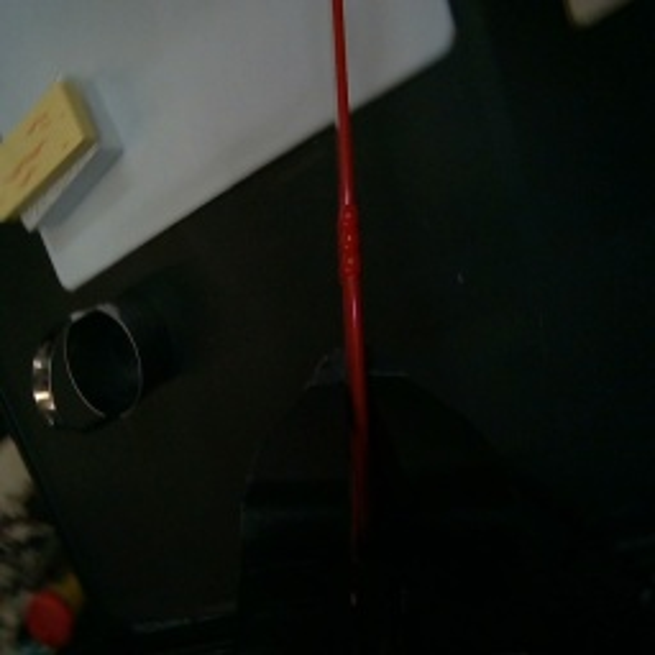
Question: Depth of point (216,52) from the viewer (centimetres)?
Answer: I'd say 22.0 centimetres.

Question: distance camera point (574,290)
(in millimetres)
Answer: Approximately 196 millimetres.

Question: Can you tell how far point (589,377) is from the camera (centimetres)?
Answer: It's about 20.1 centimetres away.

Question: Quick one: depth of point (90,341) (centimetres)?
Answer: 23.4 centimetres from the camera.

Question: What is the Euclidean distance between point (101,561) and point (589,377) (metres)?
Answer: Looks like 0.357 metres.

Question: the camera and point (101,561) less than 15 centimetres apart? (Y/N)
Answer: N

